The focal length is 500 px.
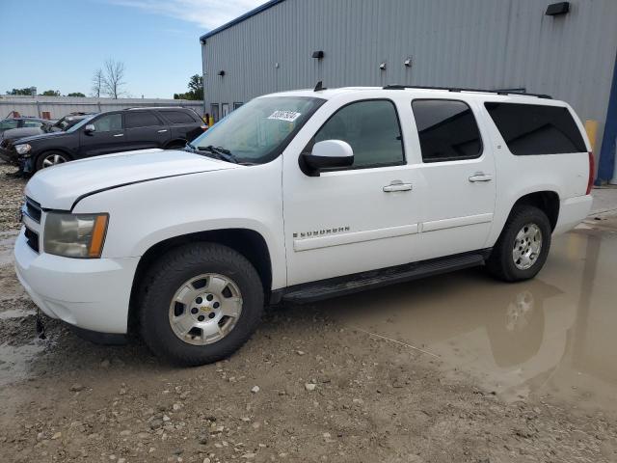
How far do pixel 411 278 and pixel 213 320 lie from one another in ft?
5.51

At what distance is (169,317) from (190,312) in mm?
143

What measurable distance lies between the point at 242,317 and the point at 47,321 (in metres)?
1.79

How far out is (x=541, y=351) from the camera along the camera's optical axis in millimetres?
3627

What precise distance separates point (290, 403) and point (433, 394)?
87 cm

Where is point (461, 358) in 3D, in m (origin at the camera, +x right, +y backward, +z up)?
(1.07, -3.52, -0.89)

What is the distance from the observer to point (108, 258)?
288 cm

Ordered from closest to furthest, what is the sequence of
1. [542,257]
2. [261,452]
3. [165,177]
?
[261,452], [165,177], [542,257]

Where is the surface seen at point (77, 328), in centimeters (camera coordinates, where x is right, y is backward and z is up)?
(-137, -299, -58)

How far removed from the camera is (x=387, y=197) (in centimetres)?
376

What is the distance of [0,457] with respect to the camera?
247 cm

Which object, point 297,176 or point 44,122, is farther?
point 44,122

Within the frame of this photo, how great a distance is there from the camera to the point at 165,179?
3.03 m

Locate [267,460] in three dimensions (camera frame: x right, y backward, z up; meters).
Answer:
(-0.20, -2.47, -1.12)

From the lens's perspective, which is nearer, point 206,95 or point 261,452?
point 261,452

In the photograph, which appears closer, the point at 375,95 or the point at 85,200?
the point at 85,200

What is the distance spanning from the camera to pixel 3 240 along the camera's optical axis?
21.5ft

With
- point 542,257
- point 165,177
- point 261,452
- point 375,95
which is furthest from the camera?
point 542,257

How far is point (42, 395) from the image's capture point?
3014 millimetres

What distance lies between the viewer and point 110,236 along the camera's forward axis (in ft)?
9.42

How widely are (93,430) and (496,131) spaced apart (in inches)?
151

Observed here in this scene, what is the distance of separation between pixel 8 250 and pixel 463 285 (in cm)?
528

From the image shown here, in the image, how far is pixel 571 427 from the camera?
9.00 ft
